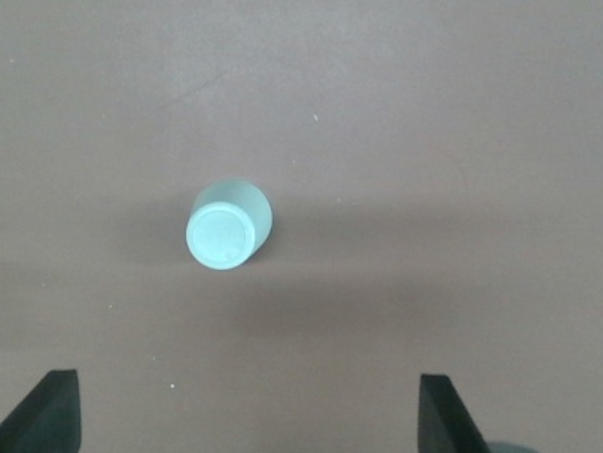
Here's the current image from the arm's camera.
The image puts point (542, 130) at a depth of 53.2cm.
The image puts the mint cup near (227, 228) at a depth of 46.5cm.
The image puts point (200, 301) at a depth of 56.5cm.
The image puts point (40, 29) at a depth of 51.2cm.
